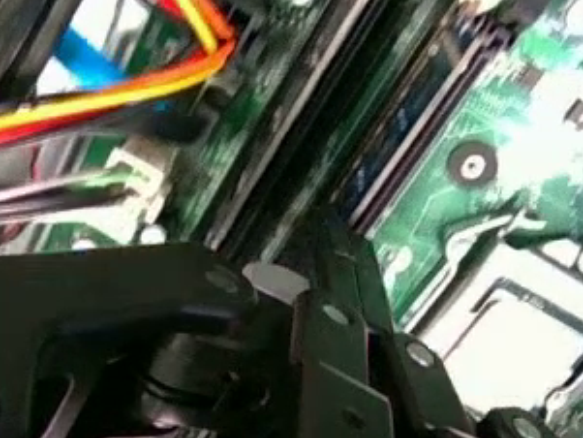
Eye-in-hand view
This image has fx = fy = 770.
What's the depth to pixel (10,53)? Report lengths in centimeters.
about 13.0 centimeters
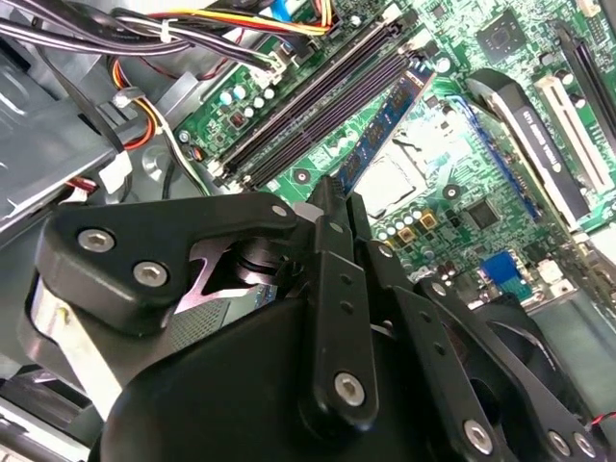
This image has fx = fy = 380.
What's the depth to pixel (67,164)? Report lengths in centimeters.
about 17.2 centimeters
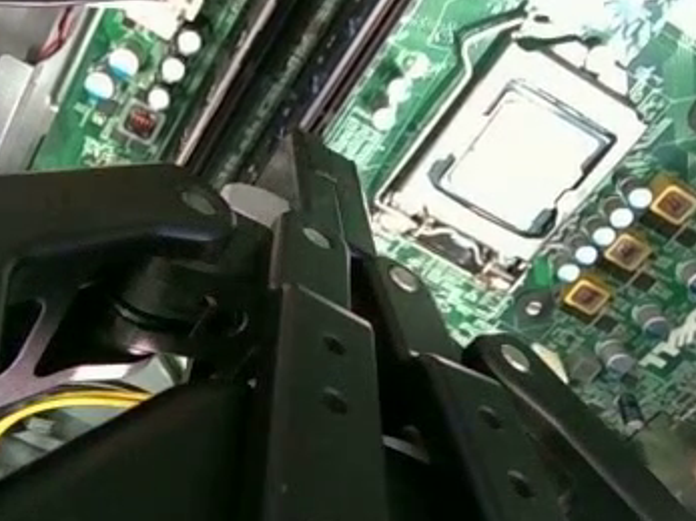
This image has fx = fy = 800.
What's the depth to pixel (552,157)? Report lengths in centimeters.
about 22.6 centimeters
